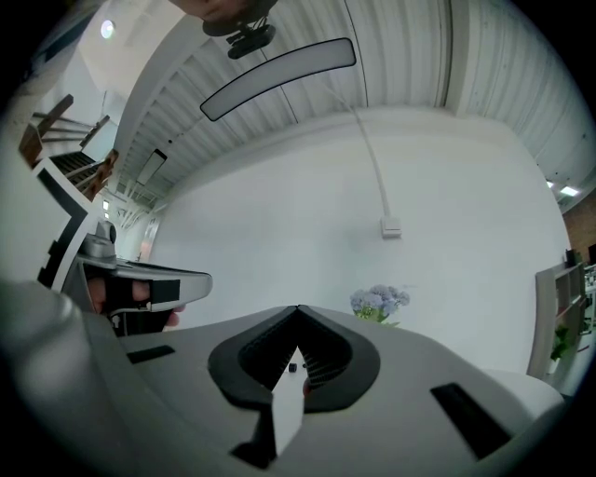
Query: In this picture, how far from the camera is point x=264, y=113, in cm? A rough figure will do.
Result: Approx. 113cm
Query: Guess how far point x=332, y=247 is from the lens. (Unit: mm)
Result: Approx. 664mm
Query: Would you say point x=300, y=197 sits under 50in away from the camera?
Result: Yes
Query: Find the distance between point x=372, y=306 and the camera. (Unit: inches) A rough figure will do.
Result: Approx. 12in
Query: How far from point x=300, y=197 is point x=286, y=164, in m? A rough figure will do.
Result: Approx. 0.37m
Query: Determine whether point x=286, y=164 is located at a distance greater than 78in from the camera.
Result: No
